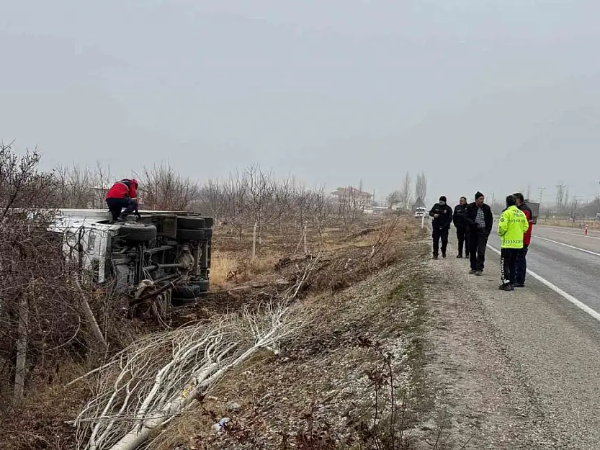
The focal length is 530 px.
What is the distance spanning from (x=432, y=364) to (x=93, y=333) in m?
4.49

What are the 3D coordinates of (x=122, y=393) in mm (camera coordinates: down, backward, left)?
(1888, -5980, 1989)

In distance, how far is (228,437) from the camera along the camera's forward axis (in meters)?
4.20

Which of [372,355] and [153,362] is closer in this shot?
[372,355]

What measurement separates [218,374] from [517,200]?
560 centimetres

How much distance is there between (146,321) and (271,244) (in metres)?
17.9

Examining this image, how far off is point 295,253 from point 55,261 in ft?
46.9

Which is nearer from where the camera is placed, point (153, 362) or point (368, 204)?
point (153, 362)

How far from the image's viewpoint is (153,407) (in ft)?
17.9

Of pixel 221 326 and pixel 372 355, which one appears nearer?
pixel 372 355

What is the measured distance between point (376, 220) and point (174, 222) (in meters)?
45.8

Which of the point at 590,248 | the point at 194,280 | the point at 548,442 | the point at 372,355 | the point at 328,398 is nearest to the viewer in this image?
the point at 548,442

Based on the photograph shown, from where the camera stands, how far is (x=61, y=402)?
6.07 m

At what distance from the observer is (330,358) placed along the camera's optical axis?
224 inches

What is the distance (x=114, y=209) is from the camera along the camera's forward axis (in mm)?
9140

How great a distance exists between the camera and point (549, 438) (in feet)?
11.1

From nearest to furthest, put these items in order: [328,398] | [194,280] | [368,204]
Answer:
[328,398], [194,280], [368,204]

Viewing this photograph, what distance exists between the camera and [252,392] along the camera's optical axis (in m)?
5.19

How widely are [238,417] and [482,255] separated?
663 centimetres

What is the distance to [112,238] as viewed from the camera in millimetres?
7890

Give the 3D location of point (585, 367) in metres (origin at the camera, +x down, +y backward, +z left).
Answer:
(1.26, -4.61, -2.53)

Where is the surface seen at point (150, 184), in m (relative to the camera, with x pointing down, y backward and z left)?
(-1.55, -20.50, 5.72)

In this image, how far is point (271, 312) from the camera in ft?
27.9
